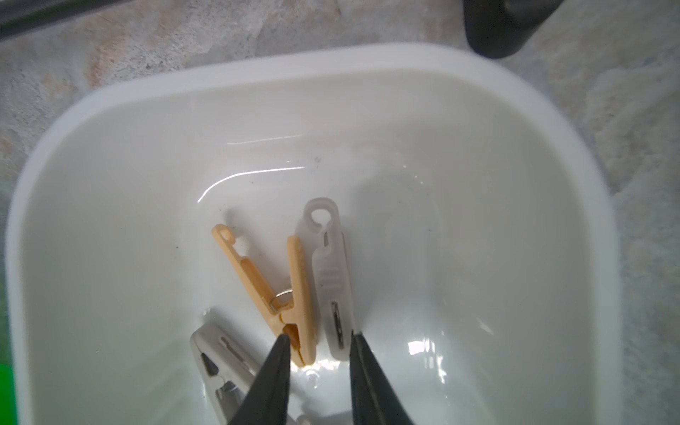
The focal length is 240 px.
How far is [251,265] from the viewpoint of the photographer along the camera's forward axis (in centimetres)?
12.4

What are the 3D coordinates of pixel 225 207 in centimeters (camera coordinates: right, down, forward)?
(-5.3, -0.3, 12.6)

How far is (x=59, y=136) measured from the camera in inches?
2.84

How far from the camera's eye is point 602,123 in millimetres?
108

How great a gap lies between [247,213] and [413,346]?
0.105 meters

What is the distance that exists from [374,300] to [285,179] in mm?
72

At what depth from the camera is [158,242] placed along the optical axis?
11.5cm

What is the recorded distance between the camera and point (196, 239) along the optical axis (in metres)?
0.129

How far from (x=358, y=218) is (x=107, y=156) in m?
0.099

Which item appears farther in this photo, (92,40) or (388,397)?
(92,40)

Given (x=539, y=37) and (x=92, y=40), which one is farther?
(x=92, y=40)

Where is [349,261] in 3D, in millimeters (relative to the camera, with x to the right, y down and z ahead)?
(12, 23, 119)

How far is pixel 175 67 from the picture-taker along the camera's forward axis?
13.7cm

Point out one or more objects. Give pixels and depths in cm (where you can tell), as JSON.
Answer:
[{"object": "tan clothespin", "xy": [302, 312], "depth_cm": 11.3}, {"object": "white tray", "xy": [331, 59]}]

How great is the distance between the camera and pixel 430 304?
11.2 centimetres

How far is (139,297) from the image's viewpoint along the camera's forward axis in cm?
10.8

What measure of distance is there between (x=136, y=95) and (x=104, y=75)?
0.122 m

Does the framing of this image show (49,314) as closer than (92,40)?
Yes
